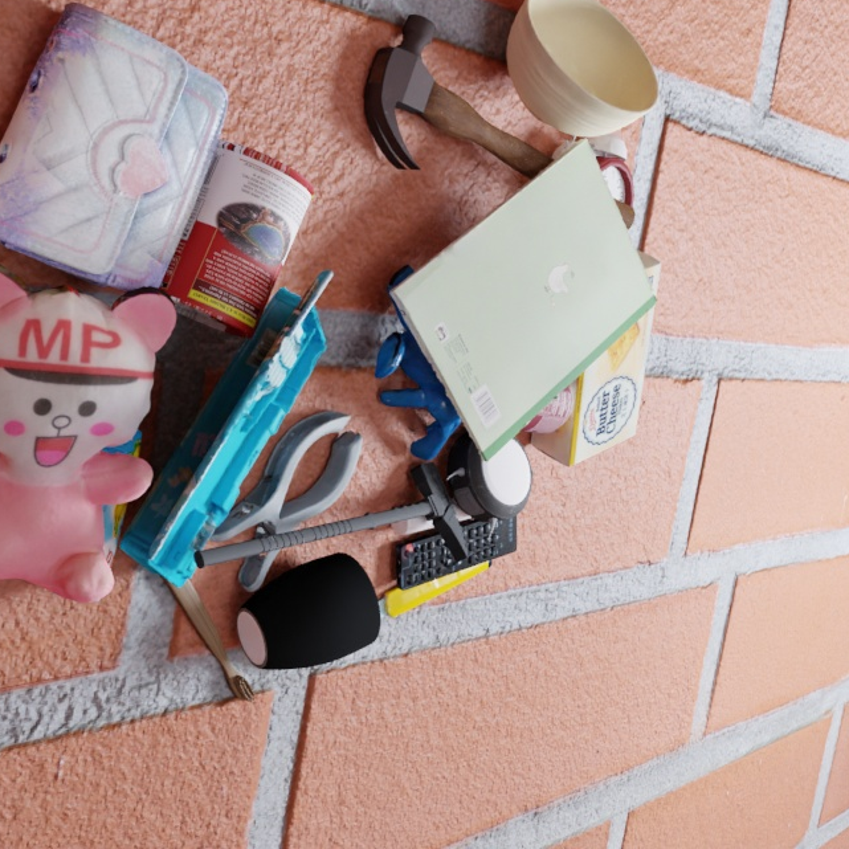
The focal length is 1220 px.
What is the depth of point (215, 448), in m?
0.844
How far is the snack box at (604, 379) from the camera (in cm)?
122.1
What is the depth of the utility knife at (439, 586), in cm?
117.8
